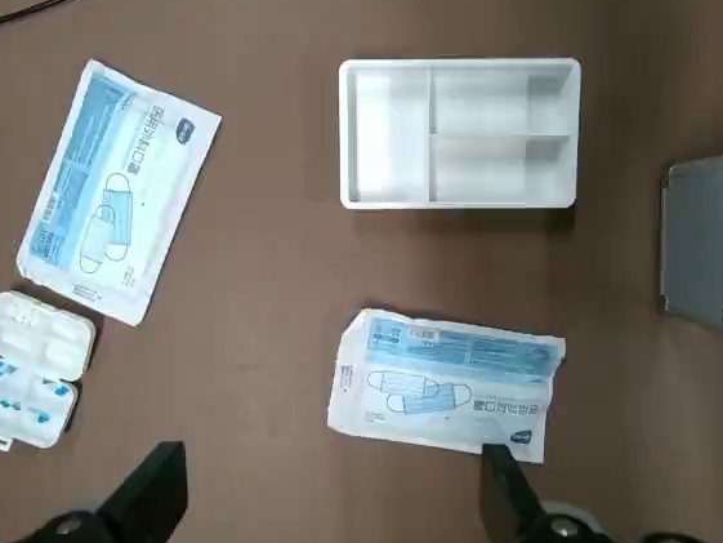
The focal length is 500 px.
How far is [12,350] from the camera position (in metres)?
0.55

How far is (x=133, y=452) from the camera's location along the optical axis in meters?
0.57

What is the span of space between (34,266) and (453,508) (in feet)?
1.77

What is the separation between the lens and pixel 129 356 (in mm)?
556

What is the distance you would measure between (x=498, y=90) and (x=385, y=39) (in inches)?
5.02

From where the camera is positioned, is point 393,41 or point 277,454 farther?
point 277,454

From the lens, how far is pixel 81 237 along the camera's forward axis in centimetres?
53.3

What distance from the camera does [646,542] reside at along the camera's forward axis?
0.09 meters

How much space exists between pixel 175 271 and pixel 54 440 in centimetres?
23.8

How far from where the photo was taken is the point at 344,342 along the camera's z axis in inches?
21.33

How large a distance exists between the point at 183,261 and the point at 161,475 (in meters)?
0.45

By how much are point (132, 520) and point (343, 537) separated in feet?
1.74

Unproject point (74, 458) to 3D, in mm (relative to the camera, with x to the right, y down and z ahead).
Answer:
(-332, 216, 568)

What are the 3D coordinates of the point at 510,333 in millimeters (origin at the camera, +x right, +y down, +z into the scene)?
(161, 67, 537)

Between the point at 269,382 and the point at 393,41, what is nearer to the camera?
the point at 393,41

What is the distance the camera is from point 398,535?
0.57 metres

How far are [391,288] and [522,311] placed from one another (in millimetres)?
146

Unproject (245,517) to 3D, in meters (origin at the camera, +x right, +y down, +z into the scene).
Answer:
(-0.135, 0.287, 0.571)

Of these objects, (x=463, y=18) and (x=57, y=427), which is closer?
(x=463, y=18)

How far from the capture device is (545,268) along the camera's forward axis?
1.767ft

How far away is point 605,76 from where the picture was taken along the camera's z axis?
0.52m
